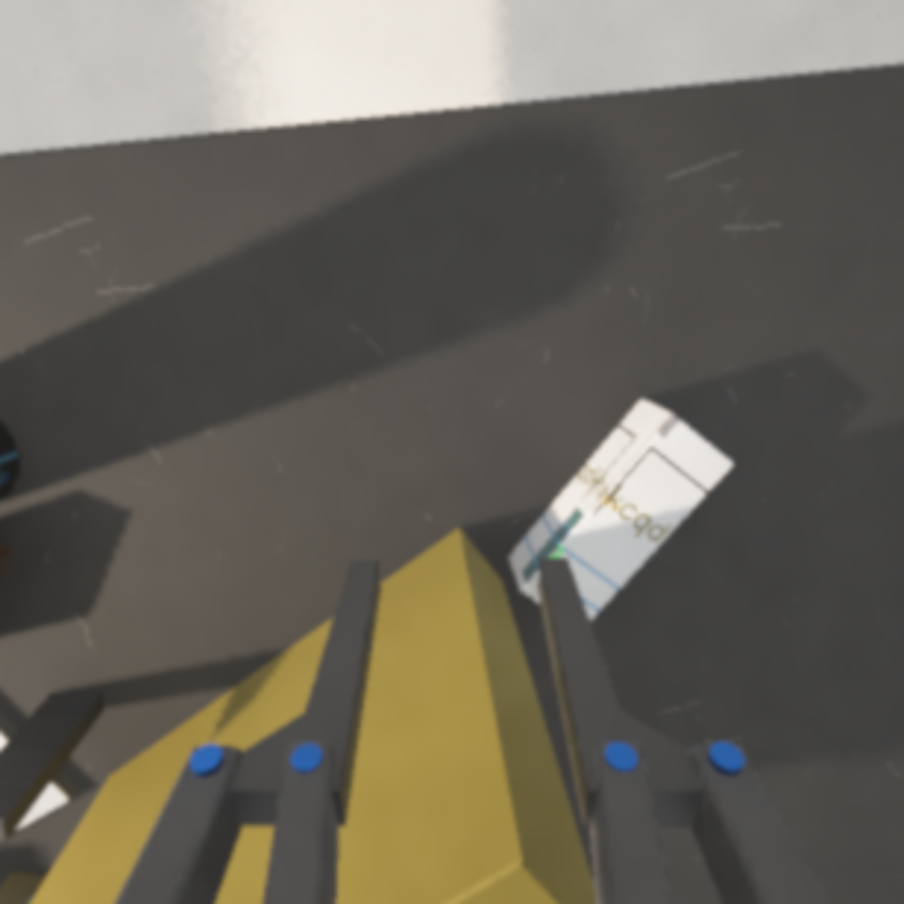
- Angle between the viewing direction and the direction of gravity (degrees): 15
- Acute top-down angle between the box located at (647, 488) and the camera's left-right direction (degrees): 53
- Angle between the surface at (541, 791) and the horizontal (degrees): 90
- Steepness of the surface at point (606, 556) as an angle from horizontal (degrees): 0
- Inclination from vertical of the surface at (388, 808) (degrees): 0
